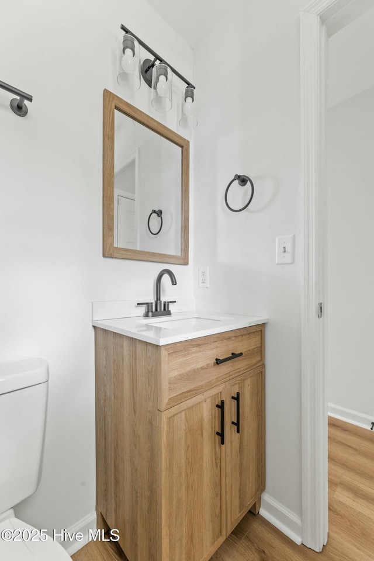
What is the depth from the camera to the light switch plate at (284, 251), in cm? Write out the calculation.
Edge pixels: (285, 235), (284, 264)
Physical span across the line of sight ≈ 13.4 cm
Span in the image = √((285 − 284)² + (264 − 235)²) = 29 px
Focal length ≈ 260 px
Depth = focal length × physical span ÷ span in the image = 260 × 13.4 ÷ 29 = 120.1 cm
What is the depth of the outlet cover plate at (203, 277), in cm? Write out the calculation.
Edge pixels: (203, 267), (203, 288)
Physical span across the line of sight ≈ 12.8 cm
Span in the image = 288 − 267 = 21 px
Depth = focal length × physical span ÷ span in the image = 260 × 12.8 ÷ 21 = 158.5 cm
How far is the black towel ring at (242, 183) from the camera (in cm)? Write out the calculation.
Edge pixels: (238, 174), (238, 213)
Physical span across the line of sight ≈ 19.8 cm
Span in the image = 213 − 174 = 39 px
Depth = focal length × physical span ÷ span in the image = 260 × 19.8 ÷ 39 = 132.0 cm
